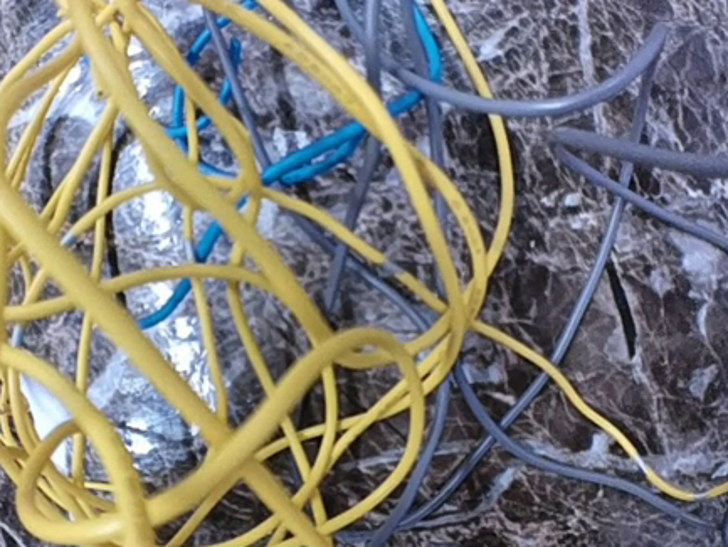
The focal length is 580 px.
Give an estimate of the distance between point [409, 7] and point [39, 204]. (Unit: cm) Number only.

8.1

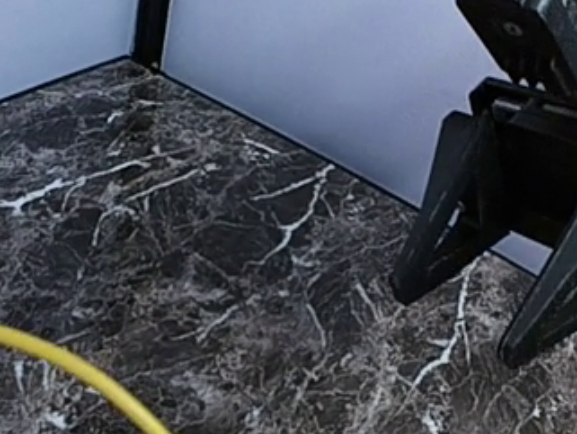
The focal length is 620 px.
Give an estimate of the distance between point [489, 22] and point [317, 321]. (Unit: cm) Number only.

30.0

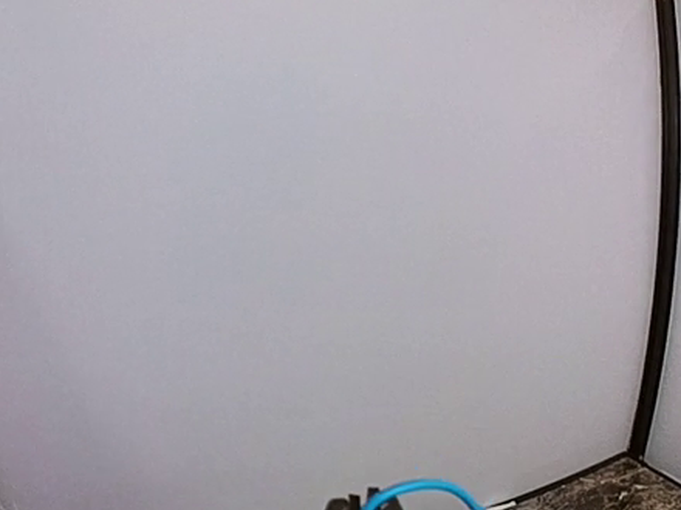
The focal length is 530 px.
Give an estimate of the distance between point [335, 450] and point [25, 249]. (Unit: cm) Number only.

50.3

